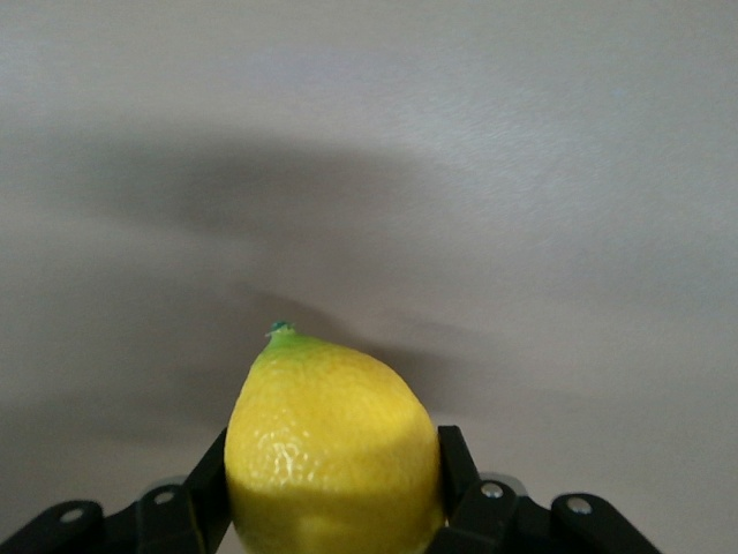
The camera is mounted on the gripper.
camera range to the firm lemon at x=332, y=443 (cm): 12
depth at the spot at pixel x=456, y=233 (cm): 18
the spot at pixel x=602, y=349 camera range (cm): 19
